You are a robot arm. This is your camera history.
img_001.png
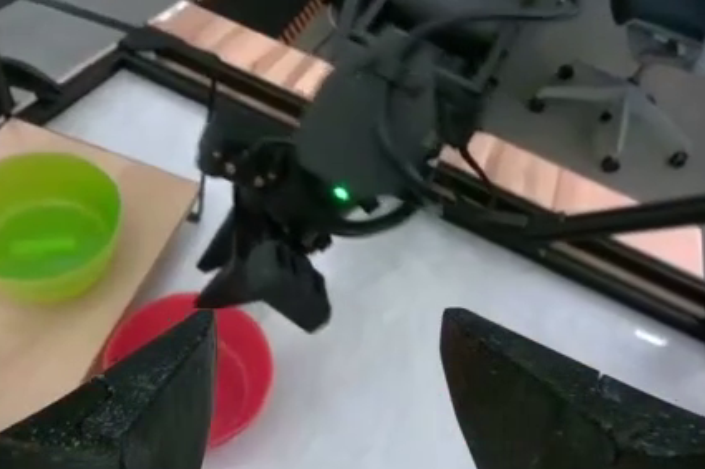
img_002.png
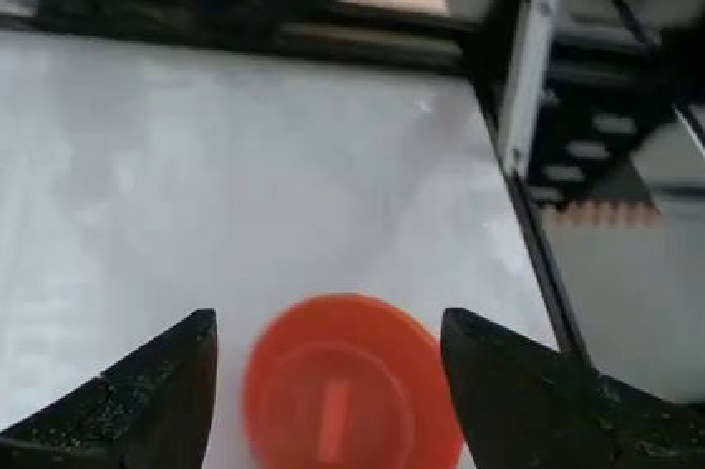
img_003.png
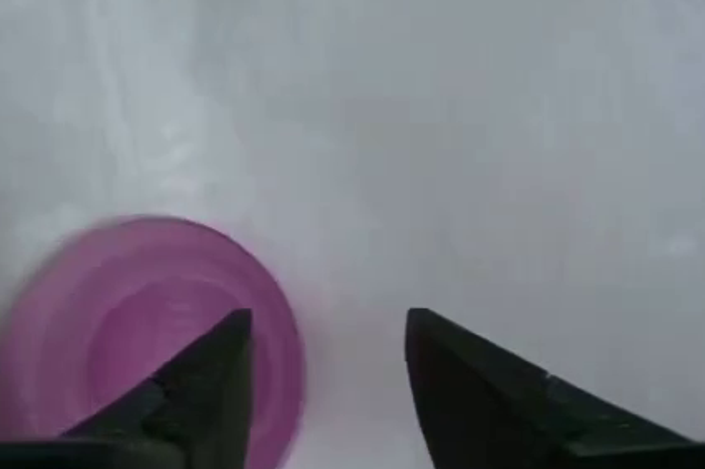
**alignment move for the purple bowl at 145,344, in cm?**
left by 7 centimetres, down by 7 centimetres

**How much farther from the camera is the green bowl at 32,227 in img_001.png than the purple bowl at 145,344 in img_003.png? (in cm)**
18 centimetres

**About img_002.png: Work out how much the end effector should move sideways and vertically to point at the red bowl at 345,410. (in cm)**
right by 3 centimetres, down by 15 centimetres

